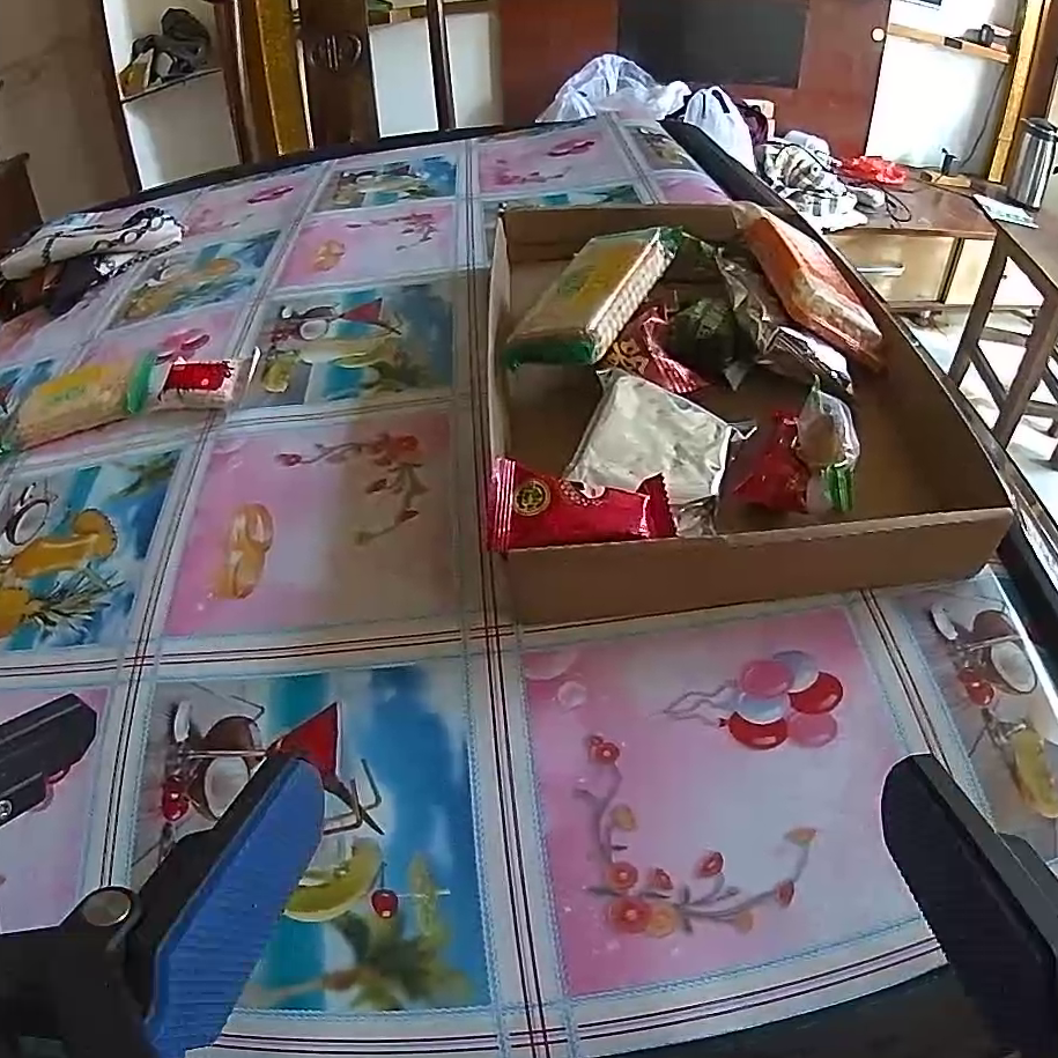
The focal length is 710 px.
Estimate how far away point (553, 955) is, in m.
0.189
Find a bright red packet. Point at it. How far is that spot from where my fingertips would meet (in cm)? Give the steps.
Where the fingertips would meet: at (606, 752), depth ≈ 12.9 cm
Bright red packet: at (532, 511), depth ≈ 24.5 cm
Forward = object depth − fingertip depth = 24.5 − 12.9 = 11.6 cm
Right of the fingertips ≈ -2.5 cm
Down from the fingertips ≈ -5.2 cm
Straight-line distance = √(forward² + right² + down²) = √(11.6² + (-2.5)² + (-5.2)²) = 13.0 cm
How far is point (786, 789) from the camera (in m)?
0.225
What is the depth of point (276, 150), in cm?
136.8
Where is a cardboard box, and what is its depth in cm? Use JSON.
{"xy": [539, 406], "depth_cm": 34.7}
